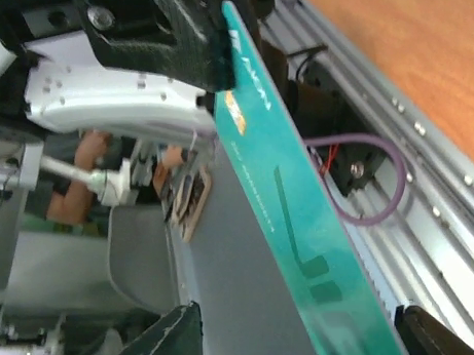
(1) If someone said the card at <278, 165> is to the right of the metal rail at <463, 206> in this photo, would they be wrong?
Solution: yes
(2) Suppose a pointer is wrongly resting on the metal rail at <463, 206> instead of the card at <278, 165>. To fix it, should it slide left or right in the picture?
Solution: left
